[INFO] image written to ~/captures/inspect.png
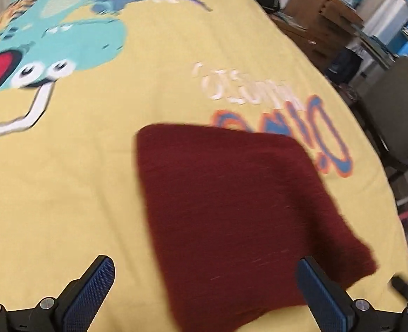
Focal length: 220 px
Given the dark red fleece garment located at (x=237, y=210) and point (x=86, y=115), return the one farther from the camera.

Point (x=86, y=115)

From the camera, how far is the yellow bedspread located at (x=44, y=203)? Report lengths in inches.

8.6 inches

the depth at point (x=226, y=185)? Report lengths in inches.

9.1 inches

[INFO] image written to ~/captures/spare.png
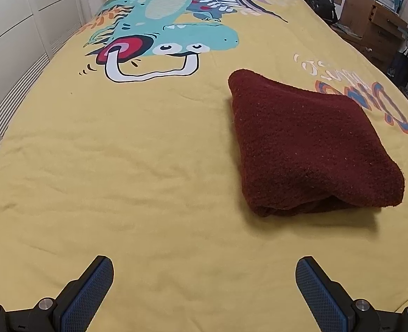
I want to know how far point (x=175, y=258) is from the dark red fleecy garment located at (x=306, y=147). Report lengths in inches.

8.5 inches

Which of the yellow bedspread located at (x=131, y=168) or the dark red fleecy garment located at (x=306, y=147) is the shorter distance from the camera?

The dark red fleecy garment

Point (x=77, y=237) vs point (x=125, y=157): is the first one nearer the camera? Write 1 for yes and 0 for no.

1

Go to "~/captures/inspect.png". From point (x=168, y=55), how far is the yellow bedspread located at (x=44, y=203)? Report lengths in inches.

14.9 inches

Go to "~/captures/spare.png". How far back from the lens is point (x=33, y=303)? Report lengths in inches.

7.6 inches

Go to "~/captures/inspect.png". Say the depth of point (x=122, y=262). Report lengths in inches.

8.4 inches

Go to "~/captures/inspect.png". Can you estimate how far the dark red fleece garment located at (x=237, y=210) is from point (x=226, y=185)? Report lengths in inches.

1.2 inches

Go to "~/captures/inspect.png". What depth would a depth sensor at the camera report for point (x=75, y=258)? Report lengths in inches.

7.9 inches

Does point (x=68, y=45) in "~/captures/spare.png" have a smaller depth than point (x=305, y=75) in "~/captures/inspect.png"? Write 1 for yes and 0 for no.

0

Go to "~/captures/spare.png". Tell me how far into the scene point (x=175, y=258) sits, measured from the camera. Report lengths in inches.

9.7 inches

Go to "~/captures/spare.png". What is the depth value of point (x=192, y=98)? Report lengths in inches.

16.0 inches

